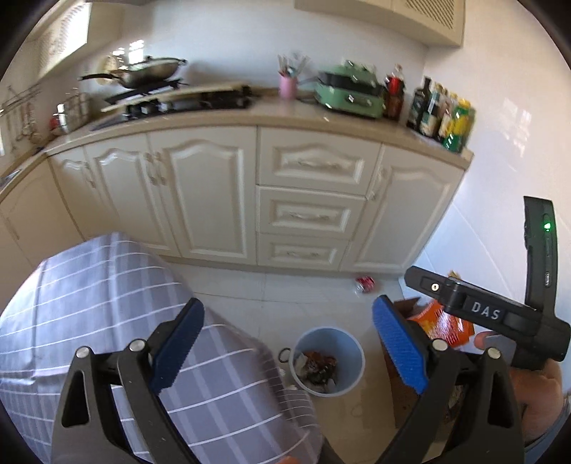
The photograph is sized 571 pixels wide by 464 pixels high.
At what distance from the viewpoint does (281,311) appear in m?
0.99

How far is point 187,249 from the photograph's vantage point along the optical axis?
1011mm

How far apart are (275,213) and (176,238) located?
51.2 centimetres

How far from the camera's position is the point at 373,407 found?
66.9 cm

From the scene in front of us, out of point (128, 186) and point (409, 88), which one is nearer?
point (128, 186)

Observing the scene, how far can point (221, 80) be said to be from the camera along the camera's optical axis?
0.92 meters

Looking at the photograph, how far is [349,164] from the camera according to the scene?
0.69m

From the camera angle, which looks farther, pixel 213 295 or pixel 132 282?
pixel 213 295

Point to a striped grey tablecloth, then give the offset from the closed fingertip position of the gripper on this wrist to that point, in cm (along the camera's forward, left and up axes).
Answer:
(107,307), offset (7.0, 22.9, -5.3)

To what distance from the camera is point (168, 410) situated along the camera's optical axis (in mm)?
137

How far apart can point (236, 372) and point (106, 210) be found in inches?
44.39

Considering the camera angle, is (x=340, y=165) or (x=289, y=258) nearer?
(x=340, y=165)

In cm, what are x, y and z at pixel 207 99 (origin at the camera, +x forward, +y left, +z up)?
(73.9, 33.2, 58.4)

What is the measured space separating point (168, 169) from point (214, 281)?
1.994ft

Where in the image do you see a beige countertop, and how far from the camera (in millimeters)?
(249, 114), 585 millimeters

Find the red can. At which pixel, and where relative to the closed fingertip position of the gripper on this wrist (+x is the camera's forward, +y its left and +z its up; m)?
(364, 283), offset (0.962, -0.407, -0.202)

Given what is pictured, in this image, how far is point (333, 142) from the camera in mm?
634

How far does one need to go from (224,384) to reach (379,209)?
80.9 cm

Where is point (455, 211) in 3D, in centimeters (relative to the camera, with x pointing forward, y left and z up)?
(72.4, -70.8, 11.6)

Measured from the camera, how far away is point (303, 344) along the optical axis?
2.318ft
